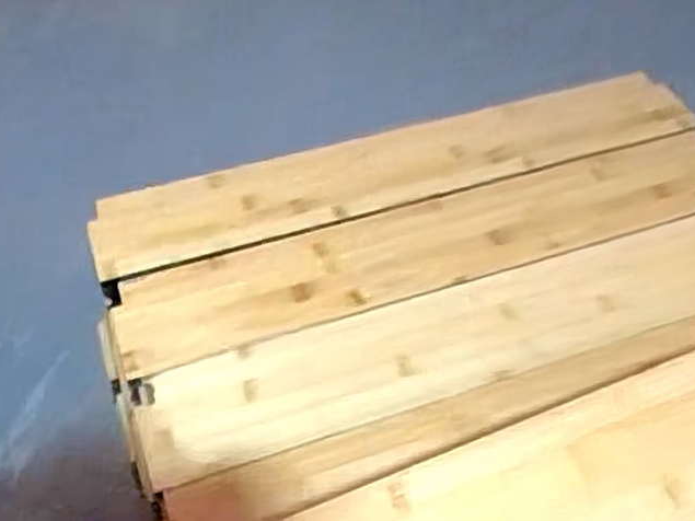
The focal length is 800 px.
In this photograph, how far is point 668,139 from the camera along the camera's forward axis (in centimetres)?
99.7

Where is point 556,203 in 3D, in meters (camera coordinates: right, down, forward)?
(0.238, -0.065, 0.919)

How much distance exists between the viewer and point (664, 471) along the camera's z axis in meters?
0.56

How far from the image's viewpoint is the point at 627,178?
952mm

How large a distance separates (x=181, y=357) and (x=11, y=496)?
91.9cm

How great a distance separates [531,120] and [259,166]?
35.0cm

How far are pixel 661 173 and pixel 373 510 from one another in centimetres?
61.7

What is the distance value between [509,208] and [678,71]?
40.7 centimetres

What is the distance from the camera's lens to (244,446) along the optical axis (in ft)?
2.31

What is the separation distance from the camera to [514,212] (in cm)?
90.4

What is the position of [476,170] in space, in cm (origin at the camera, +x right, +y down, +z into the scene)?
(15.2, -10.6, 95.1)

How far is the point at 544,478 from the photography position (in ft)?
1.79

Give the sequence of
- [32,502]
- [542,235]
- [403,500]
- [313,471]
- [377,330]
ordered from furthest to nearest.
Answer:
[32,502], [542,235], [377,330], [313,471], [403,500]

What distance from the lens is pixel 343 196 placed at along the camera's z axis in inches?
35.75

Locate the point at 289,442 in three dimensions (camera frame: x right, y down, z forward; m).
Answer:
(-0.051, 0.161, 0.709)

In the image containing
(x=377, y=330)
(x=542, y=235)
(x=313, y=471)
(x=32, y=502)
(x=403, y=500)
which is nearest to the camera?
(x=403, y=500)

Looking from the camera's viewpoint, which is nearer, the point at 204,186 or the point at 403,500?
the point at 403,500

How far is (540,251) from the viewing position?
2.846 feet

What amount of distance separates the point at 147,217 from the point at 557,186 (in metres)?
0.47

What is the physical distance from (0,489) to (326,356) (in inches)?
39.90

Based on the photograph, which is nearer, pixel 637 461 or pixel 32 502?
pixel 637 461

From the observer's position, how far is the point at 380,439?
71.7cm
